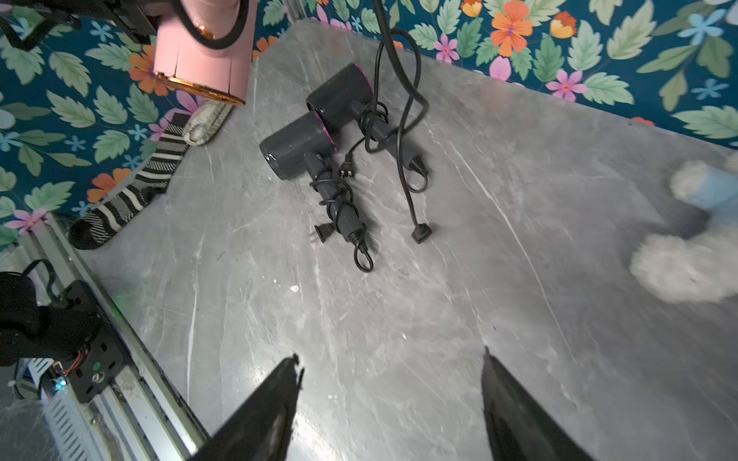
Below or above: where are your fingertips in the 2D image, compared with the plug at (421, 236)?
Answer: below
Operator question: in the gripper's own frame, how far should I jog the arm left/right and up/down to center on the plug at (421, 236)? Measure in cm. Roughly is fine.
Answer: right: 6 centimeters, down: 10 centimeters
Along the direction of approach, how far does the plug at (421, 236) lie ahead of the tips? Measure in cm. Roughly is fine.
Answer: 28 centimeters
